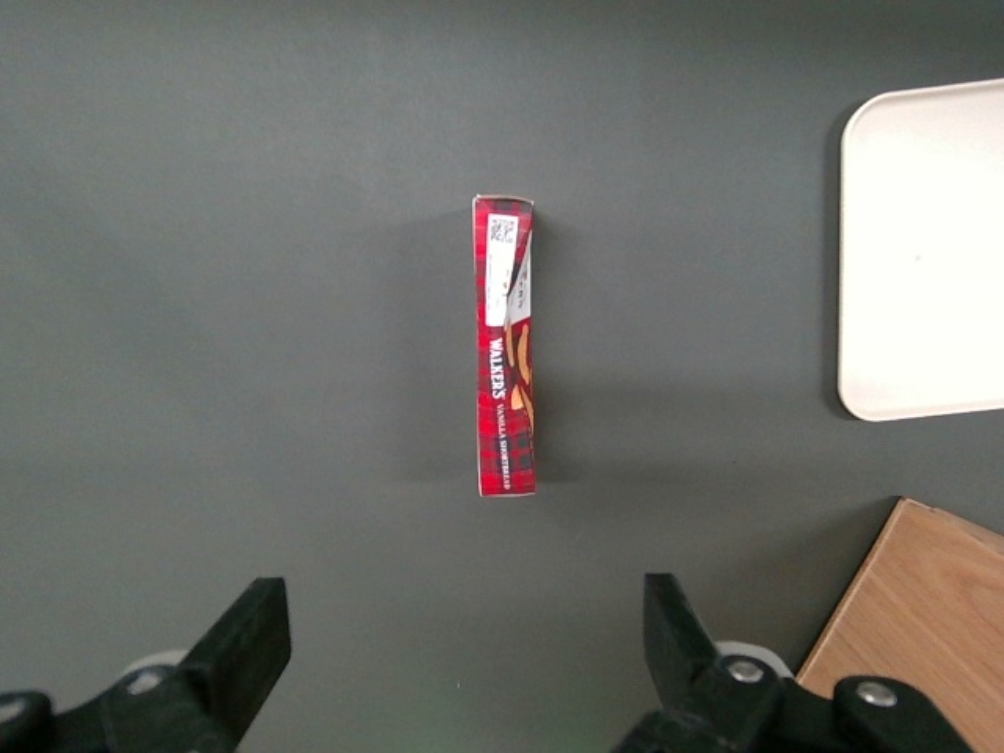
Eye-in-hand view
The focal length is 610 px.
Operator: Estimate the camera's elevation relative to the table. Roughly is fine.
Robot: approx. 20 in
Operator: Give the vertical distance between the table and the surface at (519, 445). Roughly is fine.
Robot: approx. 4 in
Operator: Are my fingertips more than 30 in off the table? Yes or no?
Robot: no
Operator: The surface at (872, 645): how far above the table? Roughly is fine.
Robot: approx. 2 in
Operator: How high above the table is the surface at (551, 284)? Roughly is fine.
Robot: approx. 0 in
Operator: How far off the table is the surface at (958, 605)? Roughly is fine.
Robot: approx. 4 in
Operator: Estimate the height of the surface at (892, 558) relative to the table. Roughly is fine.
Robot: approx. 1 in
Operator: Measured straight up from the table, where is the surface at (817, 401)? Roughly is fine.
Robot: approx. 0 in
